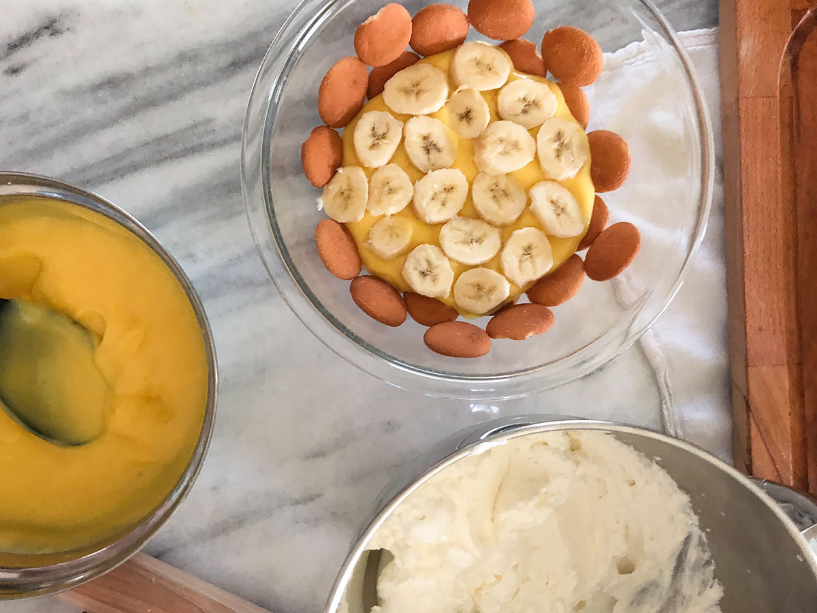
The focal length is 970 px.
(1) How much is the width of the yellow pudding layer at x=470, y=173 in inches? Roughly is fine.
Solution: 5 in
